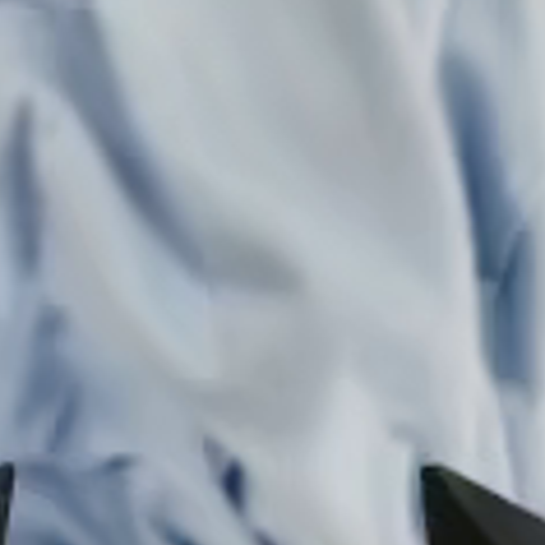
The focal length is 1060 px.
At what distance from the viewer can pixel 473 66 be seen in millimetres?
291

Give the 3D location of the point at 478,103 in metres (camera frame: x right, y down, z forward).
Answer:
(0.055, -0.046, 0.291)

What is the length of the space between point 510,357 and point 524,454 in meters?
0.027

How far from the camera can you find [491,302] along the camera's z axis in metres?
0.293

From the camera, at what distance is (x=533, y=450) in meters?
0.292

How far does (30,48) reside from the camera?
26.7 centimetres

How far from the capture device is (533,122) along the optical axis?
0.294 metres

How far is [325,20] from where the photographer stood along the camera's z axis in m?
0.280

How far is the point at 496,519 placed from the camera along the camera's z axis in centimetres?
16.9

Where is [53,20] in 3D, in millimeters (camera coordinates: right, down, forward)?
(-56, -64, 268)

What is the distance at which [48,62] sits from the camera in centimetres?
26.8

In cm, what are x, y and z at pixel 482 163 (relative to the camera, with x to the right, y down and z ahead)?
(5.7, -2.9, 29.1)

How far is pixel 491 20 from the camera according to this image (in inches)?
11.53

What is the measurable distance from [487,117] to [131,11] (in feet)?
0.327
